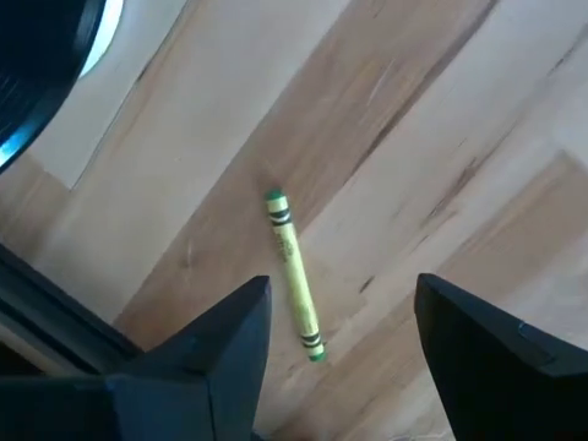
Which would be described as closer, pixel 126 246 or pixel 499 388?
pixel 499 388

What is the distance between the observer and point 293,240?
17.7cm

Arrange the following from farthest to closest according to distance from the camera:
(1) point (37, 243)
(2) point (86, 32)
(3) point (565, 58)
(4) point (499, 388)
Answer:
(1) point (37, 243) → (3) point (565, 58) → (2) point (86, 32) → (4) point (499, 388)

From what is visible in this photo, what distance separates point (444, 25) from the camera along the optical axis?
0.479ft

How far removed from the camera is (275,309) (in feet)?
0.621

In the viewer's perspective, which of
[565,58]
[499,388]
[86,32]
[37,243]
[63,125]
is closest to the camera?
[499,388]

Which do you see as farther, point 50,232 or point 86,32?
point 50,232

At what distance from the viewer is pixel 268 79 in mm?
161

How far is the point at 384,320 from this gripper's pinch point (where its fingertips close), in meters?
0.084

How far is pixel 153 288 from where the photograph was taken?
19.7cm

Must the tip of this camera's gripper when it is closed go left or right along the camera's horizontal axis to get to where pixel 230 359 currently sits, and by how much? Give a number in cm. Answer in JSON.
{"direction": "left", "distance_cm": 2.4}

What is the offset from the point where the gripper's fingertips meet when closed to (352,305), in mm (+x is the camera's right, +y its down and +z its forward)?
(14, 20, 74)

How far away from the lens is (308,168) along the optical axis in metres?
0.169

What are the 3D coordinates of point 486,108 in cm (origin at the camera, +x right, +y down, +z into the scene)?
(7.5, -4.4, 15.1)

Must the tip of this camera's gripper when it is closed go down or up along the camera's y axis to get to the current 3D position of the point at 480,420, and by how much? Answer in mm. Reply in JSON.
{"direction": "down", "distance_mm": 18}

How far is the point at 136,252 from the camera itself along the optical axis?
0.632 feet

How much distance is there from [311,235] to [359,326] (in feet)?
0.162

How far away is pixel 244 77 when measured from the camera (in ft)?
0.533

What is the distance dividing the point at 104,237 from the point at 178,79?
84mm

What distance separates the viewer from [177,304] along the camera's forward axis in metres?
0.197

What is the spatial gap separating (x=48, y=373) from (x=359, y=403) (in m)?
0.167

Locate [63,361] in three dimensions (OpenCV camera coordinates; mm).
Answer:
(-115, 71, 199)

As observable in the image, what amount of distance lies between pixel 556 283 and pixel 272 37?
0.157 metres

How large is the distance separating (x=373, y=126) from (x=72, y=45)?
0.106 m

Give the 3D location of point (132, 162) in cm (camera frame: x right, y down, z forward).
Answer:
(-7.2, -2.6, 18.0)
